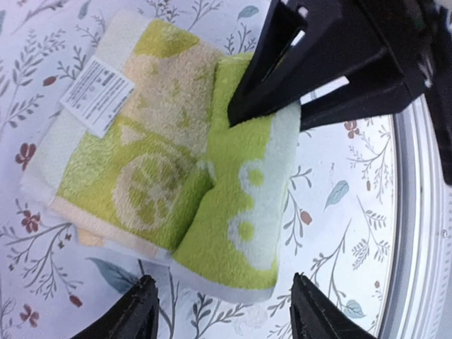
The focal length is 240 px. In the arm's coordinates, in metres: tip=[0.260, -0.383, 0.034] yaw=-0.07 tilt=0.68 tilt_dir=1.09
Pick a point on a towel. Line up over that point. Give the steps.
Towel: at (184, 188)
Going straight down, the gripper lands at: (224, 287)
Gap right in the picture: about -0.014 m
Gap up in the picture: about 0.043 m
Picture right, in the arm's axes = (cos(yaw), sin(yaw)) = (cos(-0.07), sin(-0.07)) = (0.998, -0.070)
Picture up, in the arm's axes = (-sin(yaw), cos(yaw)) = (0.070, 0.998)
Move = gap right * picture right + gap up * picture up = -0.014 * (0.998, -0.070) + 0.043 * (0.070, 0.998) = (-0.011, 0.044) m
Goal = tip + move = (0.260, -0.383) + (-0.011, 0.044) = (0.249, -0.339) m
Length of the move = sqrt((-0.011)^2 + 0.044^2) = 0.045 m
Lined up already (within 0.02 m)? 0.045 >= 0.02, so no
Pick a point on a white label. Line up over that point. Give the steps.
White label: at (97, 94)
Going straight down, the gripper lands at: (224, 287)
Gap right in the picture: about -0.061 m
Gap up in the picture: about 0.088 m
Picture right, in the arm's axes = (cos(yaw), sin(yaw)) = (cos(-0.07), sin(-0.07)) = (0.998, -0.070)
Picture up, in the arm's axes = (-sin(yaw), cos(yaw)) = (0.070, 0.998)
Move = gap right * picture right + gap up * picture up = -0.061 * (0.998, -0.070) + 0.088 * (0.070, 0.998) = (-0.055, 0.092) m
Goal = tip + move = (0.260, -0.383) + (-0.055, 0.092) = (0.205, -0.291) m
Length of the move = sqrt((-0.055)^2 + 0.092^2) = 0.107 m
Lined up already (within 0.02 m)? 0.107 >= 0.02, so no
